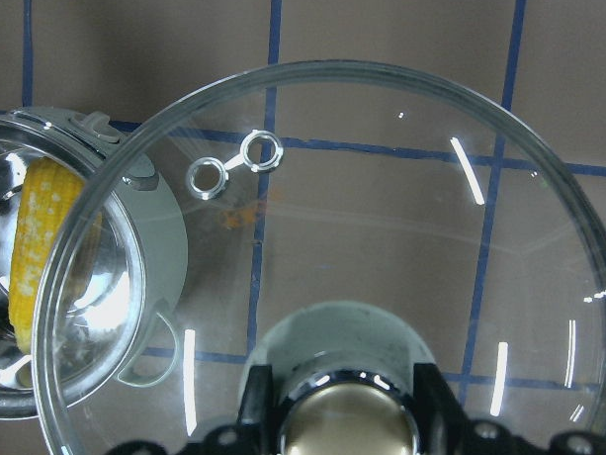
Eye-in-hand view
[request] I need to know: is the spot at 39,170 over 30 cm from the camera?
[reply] yes
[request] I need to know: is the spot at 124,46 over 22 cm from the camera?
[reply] yes
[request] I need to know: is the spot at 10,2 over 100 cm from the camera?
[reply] no
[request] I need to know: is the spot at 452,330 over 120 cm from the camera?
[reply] no
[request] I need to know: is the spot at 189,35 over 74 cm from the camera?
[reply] no
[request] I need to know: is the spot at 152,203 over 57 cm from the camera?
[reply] no
